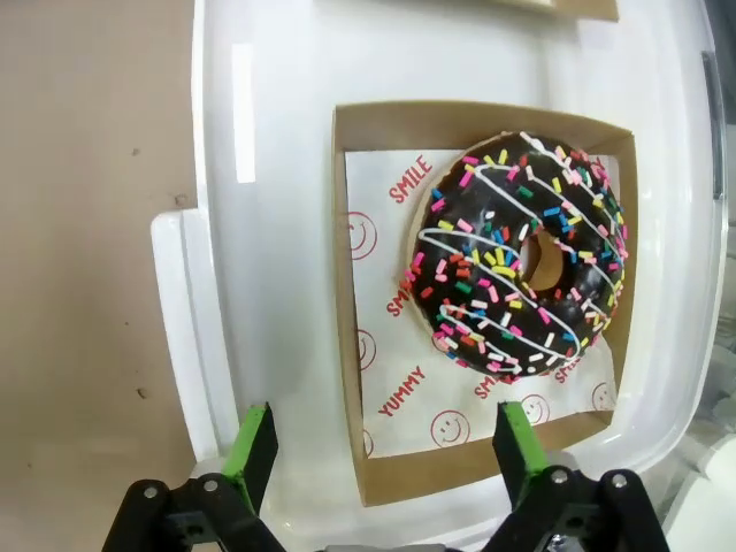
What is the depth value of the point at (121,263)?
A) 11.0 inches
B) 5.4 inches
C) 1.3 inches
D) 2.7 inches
B) 5.4 inches
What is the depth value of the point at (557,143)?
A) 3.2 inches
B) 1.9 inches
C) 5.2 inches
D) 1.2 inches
C) 5.2 inches
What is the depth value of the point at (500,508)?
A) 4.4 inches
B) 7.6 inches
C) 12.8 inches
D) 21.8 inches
B) 7.6 inches
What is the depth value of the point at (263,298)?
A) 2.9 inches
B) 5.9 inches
B) 5.9 inches
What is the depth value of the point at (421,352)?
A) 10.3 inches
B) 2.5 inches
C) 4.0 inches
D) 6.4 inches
D) 6.4 inches
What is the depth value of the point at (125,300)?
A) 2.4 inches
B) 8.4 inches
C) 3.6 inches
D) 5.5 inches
D) 5.5 inches
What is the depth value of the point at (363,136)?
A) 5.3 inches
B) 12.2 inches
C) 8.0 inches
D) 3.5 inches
A) 5.3 inches
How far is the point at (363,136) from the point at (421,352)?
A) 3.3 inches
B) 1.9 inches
A) 3.3 inches
